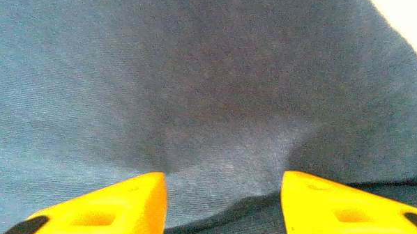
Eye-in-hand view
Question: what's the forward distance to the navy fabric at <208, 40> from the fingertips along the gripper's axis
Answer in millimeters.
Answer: ~10 millimeters.

